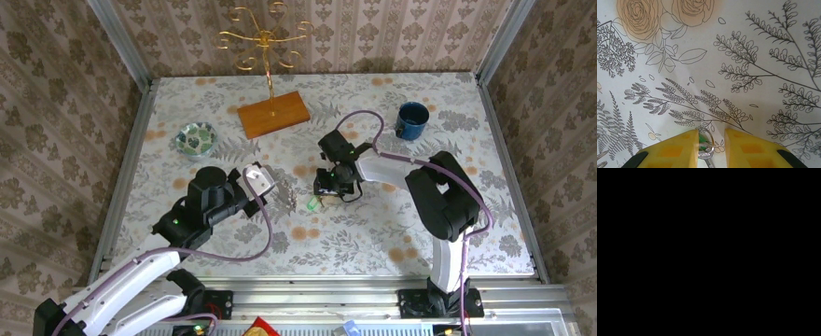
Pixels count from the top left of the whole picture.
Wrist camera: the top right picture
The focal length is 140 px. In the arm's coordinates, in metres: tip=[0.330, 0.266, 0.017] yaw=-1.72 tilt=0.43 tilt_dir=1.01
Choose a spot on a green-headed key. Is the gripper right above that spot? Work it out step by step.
Green-headed key: at (703, 148)
Where the gripper would land: (713, 132)
Offset right in the image: about -0.008 m
Offset up in the image: about -0.017 m
Image right, in the arm's axes = (cos(yaw), sin(yaw)) = (cos(-1.72), sin(-1.72)) = (-0.149, -0.989)
Image up, in the arm's axes = (-sin(yaw), cos(yaw)) = (0.989, -0.149)
Move = offset right * image right + offset up * image up = -0.008 * (-0.149, -0.989) + (-0.017) * (0.989, -0.149) = (-0.016, 0.010) m
Target = tip + move = (0.330, 0.266) + (-0.016, 0.010) = (0.314, 0.276) m
Distance to move = sqrt((-0.016)^2 + 0.010^2) = 0.019 m
Lined up (within 0.02 m)? 0.019 < 0.02, so yes
